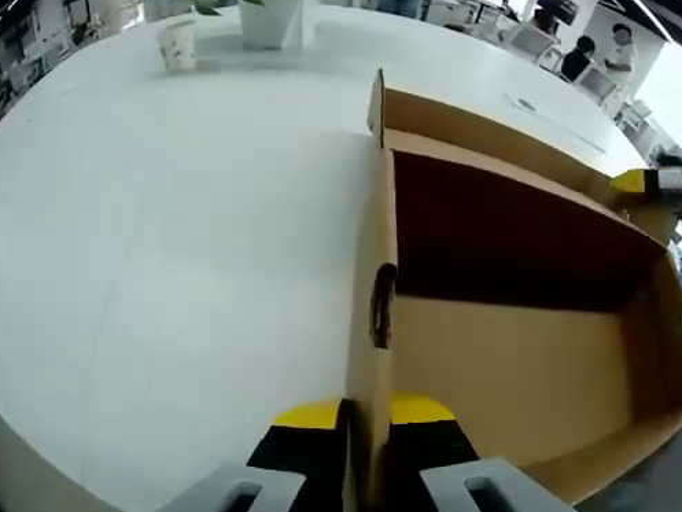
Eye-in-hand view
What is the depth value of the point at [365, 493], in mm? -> 66 mm.
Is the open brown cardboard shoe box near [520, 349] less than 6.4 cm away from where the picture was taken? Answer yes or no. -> No.
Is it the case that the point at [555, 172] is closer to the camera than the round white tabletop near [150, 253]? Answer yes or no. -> No.
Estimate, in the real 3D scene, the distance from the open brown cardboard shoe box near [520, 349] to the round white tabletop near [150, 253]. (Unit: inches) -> 11 in.
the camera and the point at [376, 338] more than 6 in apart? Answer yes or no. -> No.
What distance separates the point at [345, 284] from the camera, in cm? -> 19 cm.
